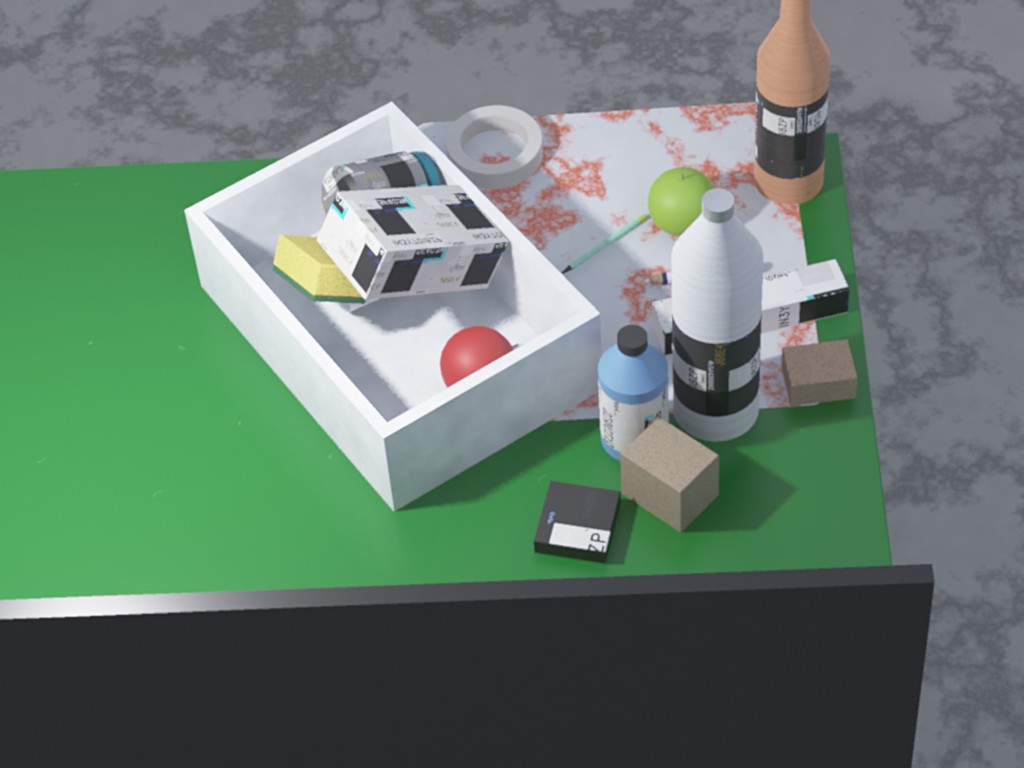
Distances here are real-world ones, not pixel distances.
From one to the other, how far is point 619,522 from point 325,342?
0.391 metres

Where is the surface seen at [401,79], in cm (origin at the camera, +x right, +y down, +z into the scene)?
(-16.8, -46.4, 398.5)

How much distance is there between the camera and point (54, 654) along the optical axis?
2.383 meters

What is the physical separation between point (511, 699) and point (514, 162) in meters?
0.697

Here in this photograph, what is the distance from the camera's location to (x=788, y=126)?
2.768 m

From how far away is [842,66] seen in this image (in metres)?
3.951

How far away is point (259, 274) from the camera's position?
283.4cm

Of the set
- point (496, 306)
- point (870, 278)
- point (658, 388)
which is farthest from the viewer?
point (870, 278)

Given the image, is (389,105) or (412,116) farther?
(412,116)

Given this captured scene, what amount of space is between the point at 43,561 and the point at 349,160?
0.553 m

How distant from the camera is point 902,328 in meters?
3.621

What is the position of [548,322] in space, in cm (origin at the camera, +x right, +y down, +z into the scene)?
(3.8, -6.4, 271.3)

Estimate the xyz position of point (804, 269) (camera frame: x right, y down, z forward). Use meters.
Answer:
(0.307, -0.120, 2.750)

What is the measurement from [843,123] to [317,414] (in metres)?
1.434

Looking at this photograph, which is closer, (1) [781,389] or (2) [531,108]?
(1) [781,389]

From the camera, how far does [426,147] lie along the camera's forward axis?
277.8 cm

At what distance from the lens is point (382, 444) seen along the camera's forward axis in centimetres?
254.6

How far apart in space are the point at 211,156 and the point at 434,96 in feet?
1.145

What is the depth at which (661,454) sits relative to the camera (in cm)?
257.0

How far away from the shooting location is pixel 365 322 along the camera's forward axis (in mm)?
2782

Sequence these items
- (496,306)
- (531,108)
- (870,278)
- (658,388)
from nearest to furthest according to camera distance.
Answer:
(658,388)
(496,306)
(870,278)
(531,108)

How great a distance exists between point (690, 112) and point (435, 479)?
0.588 meters

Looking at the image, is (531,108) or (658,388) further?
(531,108)
